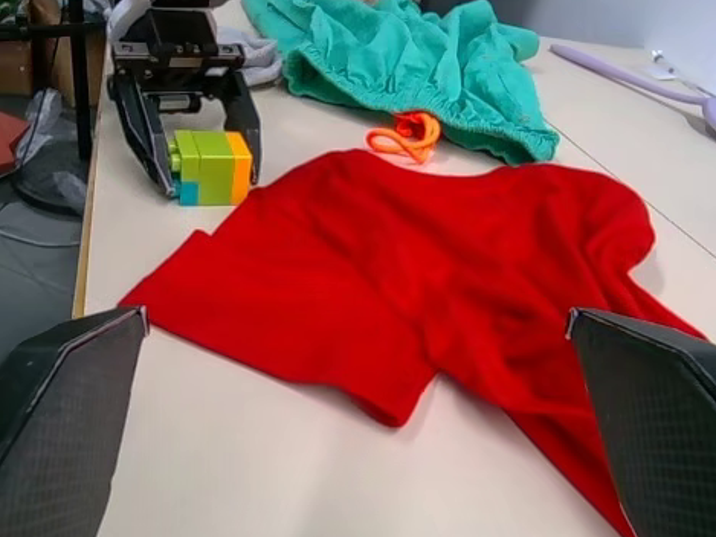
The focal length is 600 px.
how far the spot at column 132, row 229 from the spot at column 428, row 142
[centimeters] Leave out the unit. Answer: 22.5
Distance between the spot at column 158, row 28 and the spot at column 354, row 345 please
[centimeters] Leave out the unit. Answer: 20.4
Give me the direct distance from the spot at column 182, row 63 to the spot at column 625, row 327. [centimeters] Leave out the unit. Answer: 30.3
